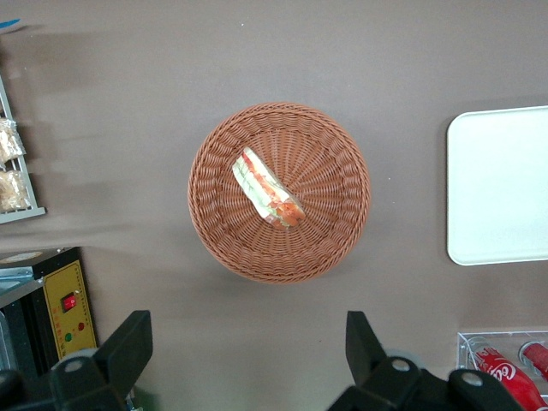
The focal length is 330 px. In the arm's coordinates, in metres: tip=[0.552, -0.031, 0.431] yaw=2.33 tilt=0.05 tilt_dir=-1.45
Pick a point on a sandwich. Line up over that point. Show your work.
Sandwich: pixel (267, 191)
Where the gripper would land: (276, 217)
Error right in the picture ≈ -0.012 m
Error up in the picture ≈ 0.036 m
Picture right, in the arm's axes = (cos(yaw), sin(yaw)) = (cos(2.33), sin(2.33)) = (-0.688, 0.725)
Picture up, in the arm's axes = (-sin(yaw), cos(yaw)) = (-0.725, -0.688)
Move = error right × picture right + error up × picture up = -0.012 × (-0.688, 0.725) + 0.036 × (-0.725, -0.688) = (-0.018, -0.033) m
Goal = tip + move = (0.552, -0.031) + (-0.018, -0.033) = (0.534, -0.064) m
Distance to move = √((-0.018)² + (-0.033)²) = 0.038 m
Lined up before moving (within 0.02 m)? 0.038 ≥ 0.02, so no
